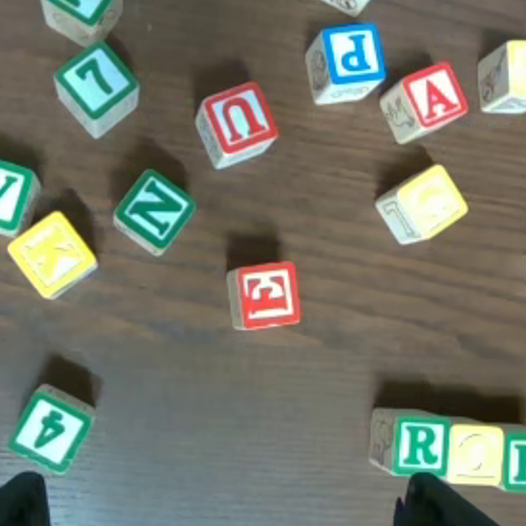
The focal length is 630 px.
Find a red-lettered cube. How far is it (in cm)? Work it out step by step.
Location: (263, 290)
Edge pixels: (231, 300), (298, 292)
Size in pixels = sqrt((298 - 231)^2 + (300 - 292)^2) = 67 px
Physical size ≈ 3.3 cm
Depth = focal length * physical size / size in pixels = 630 * 3.3 / 67 = 31.0 cm
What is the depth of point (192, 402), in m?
0.327
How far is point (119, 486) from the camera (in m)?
0.319
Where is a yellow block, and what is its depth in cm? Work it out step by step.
Location: (477, 440)
Edge pixels: (473, 485), (478, 422)
Size in pixels = sqrt((478 - 473)^2 + (485 - 422)^2) = 63 px
Physical size ≈ 3.2 cm
Depth = focal length * physical size / size in pixels = 630 * 3.2 / 63 = 32.0 cm
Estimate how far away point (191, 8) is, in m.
0.338
